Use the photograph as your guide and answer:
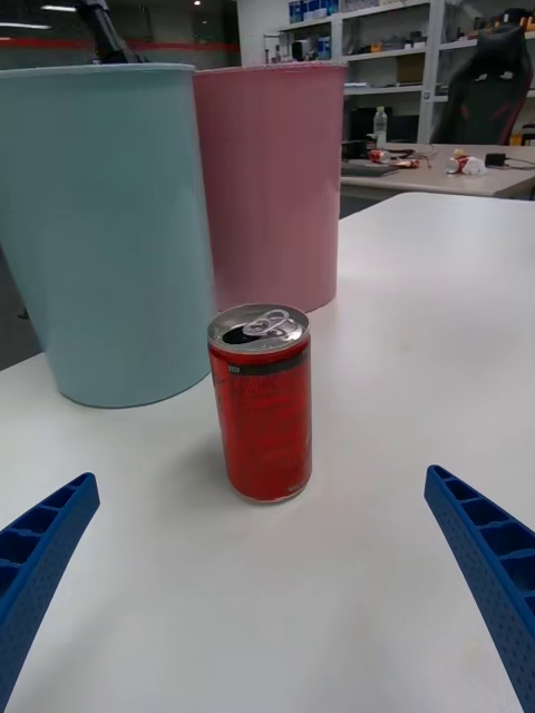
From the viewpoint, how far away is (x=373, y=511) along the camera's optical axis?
0.24 meters

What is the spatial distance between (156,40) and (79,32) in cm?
112.1

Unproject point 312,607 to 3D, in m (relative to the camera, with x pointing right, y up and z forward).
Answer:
(0.021, -0.112, 0.195)

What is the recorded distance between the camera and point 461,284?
49.9 centimetres

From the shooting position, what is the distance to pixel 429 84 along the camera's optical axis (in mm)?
5948

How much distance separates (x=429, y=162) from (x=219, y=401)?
1985mm

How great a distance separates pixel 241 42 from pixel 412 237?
857.5cm

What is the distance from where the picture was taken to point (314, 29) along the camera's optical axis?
6.62 metres

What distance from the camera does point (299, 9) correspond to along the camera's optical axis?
21.587ft

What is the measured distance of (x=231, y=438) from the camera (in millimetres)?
231

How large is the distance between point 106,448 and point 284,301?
0.756ft

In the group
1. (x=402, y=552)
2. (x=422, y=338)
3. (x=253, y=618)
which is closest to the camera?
(x=253, y=618)

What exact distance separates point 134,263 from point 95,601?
0.20 m

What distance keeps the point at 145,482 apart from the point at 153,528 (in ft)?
0.12

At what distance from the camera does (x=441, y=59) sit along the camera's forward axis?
19.479 ft

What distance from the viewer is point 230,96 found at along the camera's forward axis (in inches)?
13.69

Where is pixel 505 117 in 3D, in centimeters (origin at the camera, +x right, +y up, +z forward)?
(139.8, 140.8, 252.8)

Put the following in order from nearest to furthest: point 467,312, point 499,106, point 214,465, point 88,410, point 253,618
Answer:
point 253,618 → point 214,465 → point 88,410 → point 467,312 → point 499,106

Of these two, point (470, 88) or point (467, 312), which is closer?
point (467, 312)

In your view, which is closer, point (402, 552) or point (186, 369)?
point (402, 552)

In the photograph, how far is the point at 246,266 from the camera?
43.0 cm

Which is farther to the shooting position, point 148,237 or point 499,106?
point 499,106

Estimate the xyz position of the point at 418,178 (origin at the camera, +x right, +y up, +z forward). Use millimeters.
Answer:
(547, 644, 1558)
